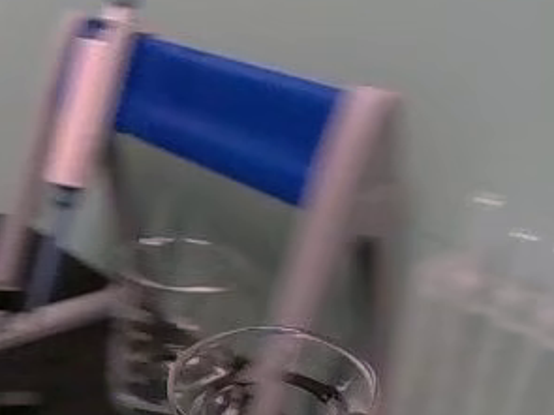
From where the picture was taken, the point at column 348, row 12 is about 505 millimetres away.
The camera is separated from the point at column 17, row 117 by 849 millimetres.
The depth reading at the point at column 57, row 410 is 533 millimetres.
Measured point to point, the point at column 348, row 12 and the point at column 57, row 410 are 352 millimetres apart.
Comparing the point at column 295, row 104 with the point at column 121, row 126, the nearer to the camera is the point at column 295, row 104.
